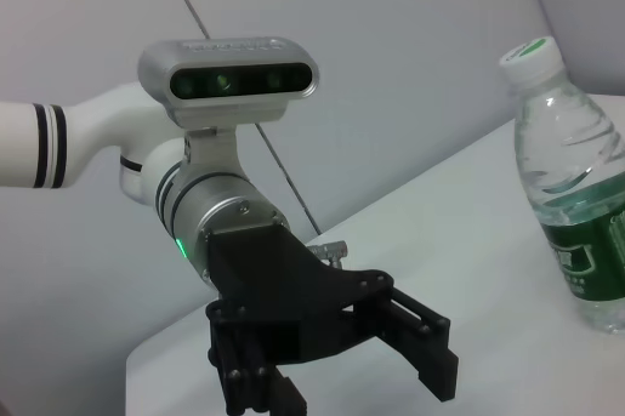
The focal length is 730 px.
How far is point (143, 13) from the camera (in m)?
0.774
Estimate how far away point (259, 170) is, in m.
0.849
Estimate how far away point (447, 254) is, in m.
0.658
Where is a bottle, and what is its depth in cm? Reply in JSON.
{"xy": [575, 165], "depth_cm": 40.3}
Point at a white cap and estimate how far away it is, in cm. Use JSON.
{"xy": [534, 60], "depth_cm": 39.0}
